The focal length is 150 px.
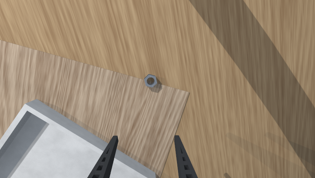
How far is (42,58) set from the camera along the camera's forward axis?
0.229 m

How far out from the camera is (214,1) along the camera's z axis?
23.7 centimetres

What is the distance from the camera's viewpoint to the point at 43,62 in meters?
0.230

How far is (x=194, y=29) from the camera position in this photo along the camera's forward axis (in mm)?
243

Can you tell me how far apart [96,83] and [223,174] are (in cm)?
31.1

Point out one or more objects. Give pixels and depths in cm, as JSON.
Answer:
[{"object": "nut", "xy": [152, 84], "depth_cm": 24.4}]

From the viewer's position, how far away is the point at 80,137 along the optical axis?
0.236 metres

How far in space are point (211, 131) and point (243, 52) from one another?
156mm

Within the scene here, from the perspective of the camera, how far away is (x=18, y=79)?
23.2cm

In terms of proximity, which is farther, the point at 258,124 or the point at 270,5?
the point at 258,124

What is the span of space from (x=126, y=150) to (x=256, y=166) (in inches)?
10.77

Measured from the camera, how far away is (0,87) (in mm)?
232

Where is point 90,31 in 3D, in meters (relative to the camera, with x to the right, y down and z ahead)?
(-0.105, -0.088, 0.229)

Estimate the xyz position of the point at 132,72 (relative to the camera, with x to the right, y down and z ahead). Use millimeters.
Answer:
(-43, -27, 249)

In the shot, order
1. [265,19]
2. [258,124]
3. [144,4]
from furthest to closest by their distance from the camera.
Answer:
[258,124] → [265,19] → [144,4]

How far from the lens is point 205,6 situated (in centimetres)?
23.7

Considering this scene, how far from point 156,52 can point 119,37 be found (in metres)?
0.063
